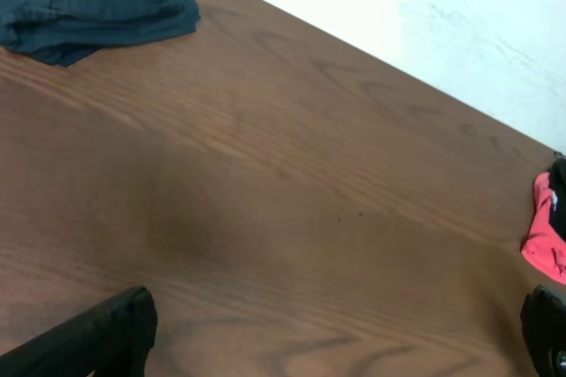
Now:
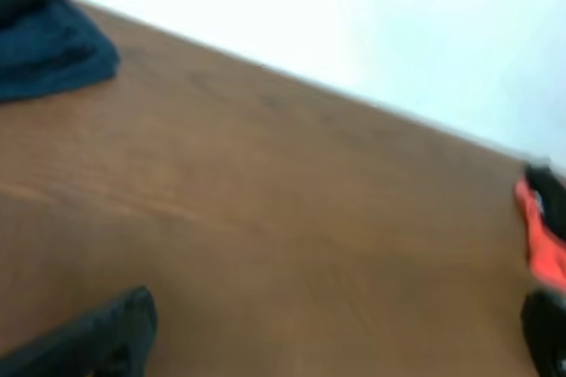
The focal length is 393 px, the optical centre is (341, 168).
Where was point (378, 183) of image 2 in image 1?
[400, 152]
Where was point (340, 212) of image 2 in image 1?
[359, 172]
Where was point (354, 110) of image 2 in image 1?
[396, 81]
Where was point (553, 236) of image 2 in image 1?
[556, 228]
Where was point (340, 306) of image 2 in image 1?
[340, 246]
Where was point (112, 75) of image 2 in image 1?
[193, 30]
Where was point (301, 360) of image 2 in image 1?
[301, 277]
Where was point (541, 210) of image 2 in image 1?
[554, 201]
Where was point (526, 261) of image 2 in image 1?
[523, 245]
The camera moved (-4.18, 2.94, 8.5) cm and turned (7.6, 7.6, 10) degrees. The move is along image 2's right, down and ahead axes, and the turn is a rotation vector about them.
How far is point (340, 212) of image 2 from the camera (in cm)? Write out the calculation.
In image 1: (359, 172)
Lens distortion: small
Without the rotation = (359, 172) rotated by (-7.6, -7.6, -10) degrees = (312, 226)
Shift in x = 312 - 340 = -28 px
Pixels from centre = 312 - 341 = -29 px
Depth = (focal length * move right - pixels from centre * move ahead) / shift = (393 * (-4.18) - (-29) * 8.5) / (-28) = (-1642.74 - (-246.5)) / (-28) = -1396.24 / (-28) = 49.9 cm
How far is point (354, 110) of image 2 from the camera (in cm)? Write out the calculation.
In image 1: (396, 81)
Lens distortion: small
Without the rotation = (396, 81) rotated by (-7.6, -7.6, -10) degrees = (332, 131)
Shift in x = 332 - 354 = -22 px
Pixels from centre = 332 - 341 = -9 px
Depth = (focal length * move right - pixels from centre * move ahead) / shift = (393 * (-4.18) - (-9) * 8.5) / (-22) = (-1642.74 - (-76.5)) / (-22) = -1566.24 / (-22) = 71.2 cm
